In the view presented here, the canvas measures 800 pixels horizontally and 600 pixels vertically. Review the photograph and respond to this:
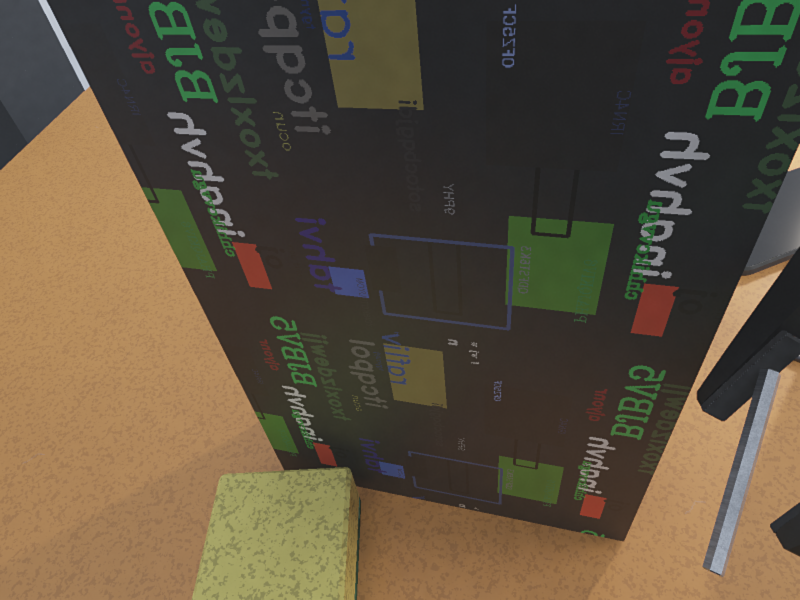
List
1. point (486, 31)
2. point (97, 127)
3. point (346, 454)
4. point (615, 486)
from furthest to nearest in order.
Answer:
point (97, 127)
point (346, 454)
point (615, 486)
point (486, 31)

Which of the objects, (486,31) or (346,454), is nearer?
(486,31)

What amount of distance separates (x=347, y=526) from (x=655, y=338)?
0.16 m

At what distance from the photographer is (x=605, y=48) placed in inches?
4.70

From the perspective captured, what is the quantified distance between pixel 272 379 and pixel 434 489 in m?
0.10

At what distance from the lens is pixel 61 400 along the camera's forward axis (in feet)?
1.22

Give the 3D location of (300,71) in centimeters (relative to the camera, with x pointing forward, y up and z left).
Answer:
(14.1, 5.6, 2.4)

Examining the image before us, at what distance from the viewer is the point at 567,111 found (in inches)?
5.16

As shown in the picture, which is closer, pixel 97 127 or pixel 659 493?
pixel 659 493

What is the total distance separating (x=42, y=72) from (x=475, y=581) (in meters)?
1.11

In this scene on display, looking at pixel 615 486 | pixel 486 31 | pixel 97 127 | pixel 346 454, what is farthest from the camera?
pixel 97 127

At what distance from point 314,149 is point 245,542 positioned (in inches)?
7.36

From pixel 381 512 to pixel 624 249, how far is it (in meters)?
0.20

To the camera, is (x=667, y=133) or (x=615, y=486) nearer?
(x=667, y=133)

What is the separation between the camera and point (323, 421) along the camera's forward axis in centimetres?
26.7

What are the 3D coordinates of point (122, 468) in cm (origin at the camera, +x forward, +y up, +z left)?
(33.3, -9.7, 16.0)

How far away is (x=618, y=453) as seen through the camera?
224 mm

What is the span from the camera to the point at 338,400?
0.819ft

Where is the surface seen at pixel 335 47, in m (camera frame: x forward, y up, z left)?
(0.134, 0.059, 0.015)

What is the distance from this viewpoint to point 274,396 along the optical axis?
0.859ft

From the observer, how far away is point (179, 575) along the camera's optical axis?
287 mm

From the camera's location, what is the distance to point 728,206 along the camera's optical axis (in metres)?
0.14

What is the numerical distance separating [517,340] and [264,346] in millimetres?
103
